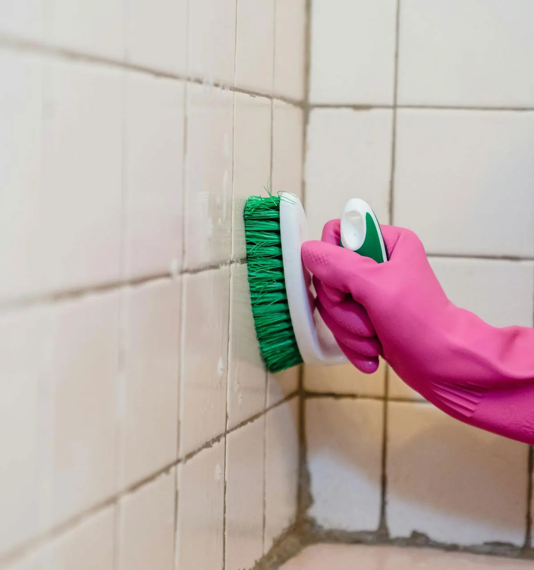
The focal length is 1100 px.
Q1. I'd like the distance from the camera to the scrub brush at (293, 279). [m]
A1. 0.911

Q2. If I'm looking through this camera, how far away is the spot at pixel (132, 15)? [m]
A2. 0.718

Q3. depth from camera for the spot at pixel (127, 2)
[m]
A3. 0.712

Q4. Along the viewing direction, how far away is the spot at pixel (392, 161)? [m]
A4. 1.052

